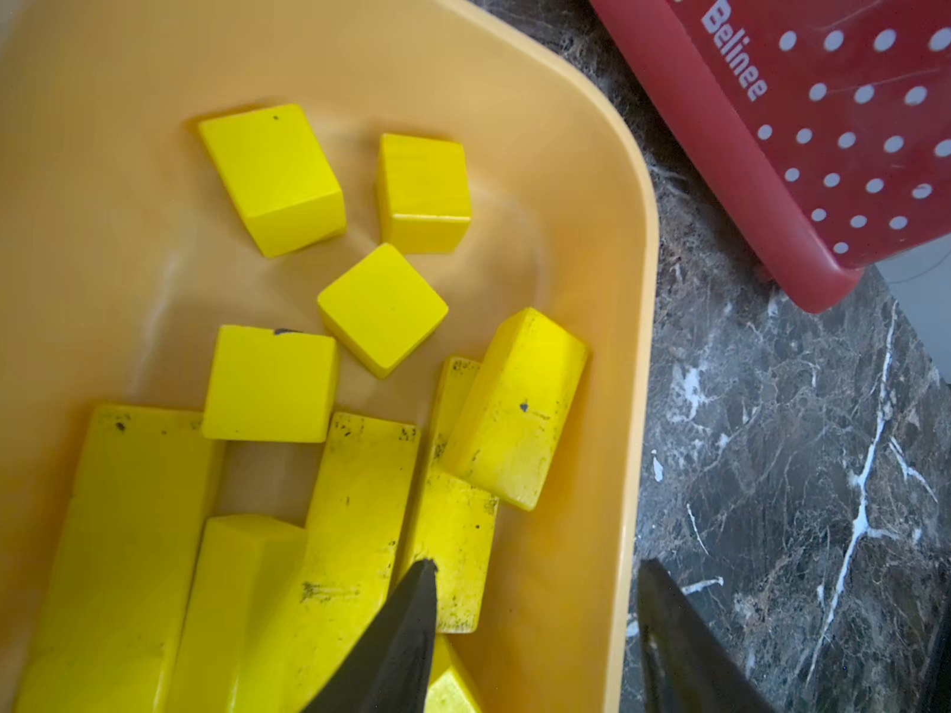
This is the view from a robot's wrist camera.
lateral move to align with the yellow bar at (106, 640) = Left 0.114 m.
